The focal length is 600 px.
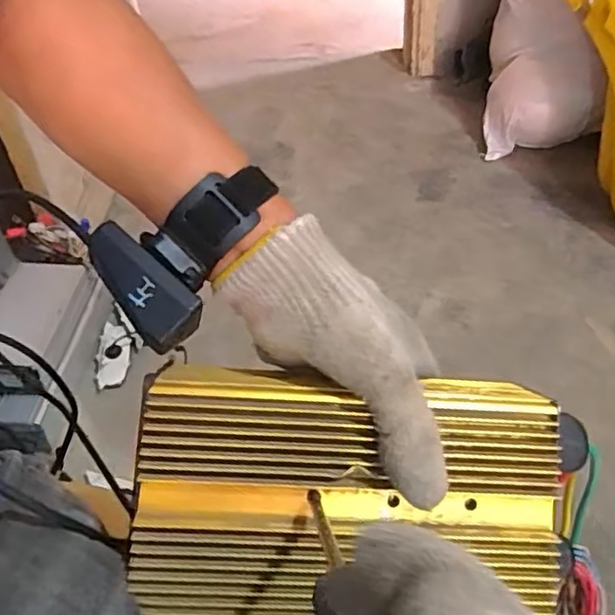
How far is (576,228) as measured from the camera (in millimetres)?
1230

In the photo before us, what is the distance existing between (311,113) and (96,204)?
0.678 metres

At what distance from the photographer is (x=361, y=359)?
29.7 cm

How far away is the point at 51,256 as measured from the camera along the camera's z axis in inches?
40.04

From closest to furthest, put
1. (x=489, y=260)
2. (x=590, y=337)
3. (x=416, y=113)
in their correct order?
(x=590, y=337), (x=489, y=260), (x=416, y=113)

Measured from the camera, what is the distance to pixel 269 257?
303 millimetres

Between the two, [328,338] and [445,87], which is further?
[445,87]

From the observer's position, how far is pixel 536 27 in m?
1.289

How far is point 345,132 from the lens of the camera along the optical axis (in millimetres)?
1500

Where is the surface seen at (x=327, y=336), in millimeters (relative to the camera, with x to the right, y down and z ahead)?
(10, 12, 300)

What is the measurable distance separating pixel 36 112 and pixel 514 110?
127.6cm

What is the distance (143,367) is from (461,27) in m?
1.250

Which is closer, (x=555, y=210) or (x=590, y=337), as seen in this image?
(x=590, y=337)

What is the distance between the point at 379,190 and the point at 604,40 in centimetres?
54.3

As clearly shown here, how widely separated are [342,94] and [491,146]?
45.9 cm

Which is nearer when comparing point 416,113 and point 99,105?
point 99,105

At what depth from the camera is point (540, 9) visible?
1.262 meters

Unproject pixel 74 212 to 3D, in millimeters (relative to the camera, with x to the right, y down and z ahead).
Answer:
(-424, -181, 1089)

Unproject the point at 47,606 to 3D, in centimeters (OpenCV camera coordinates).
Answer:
(-11.2, 12.6, 28.5)

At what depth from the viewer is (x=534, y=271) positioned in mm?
1120

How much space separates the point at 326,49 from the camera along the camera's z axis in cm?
213.7

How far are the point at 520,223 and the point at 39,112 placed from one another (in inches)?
43.80

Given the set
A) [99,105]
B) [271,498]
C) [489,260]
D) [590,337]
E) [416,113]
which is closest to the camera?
[99,105]
